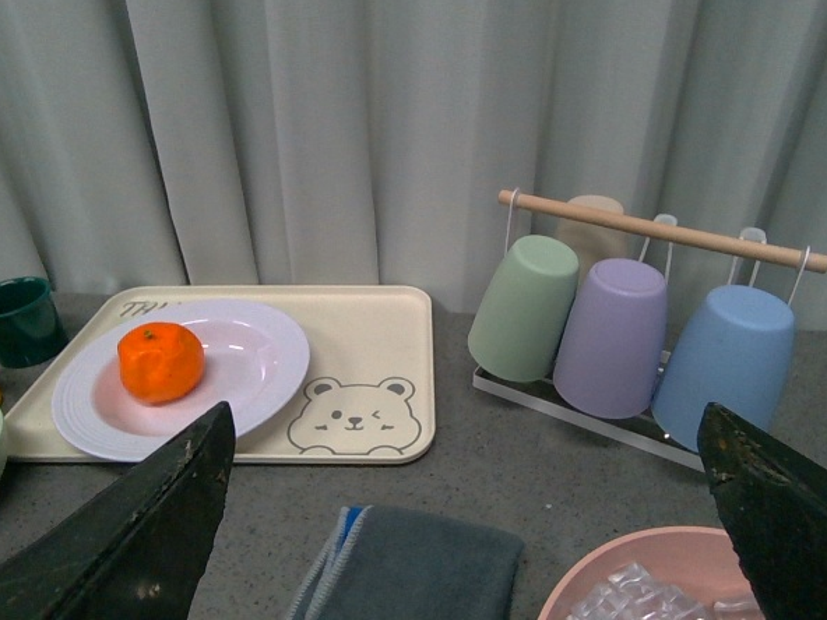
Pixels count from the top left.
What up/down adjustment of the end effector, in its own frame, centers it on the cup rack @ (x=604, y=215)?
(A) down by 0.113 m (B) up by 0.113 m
(A)
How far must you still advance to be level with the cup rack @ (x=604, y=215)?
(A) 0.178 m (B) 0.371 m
(B)
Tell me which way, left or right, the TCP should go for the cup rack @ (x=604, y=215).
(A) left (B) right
(B)
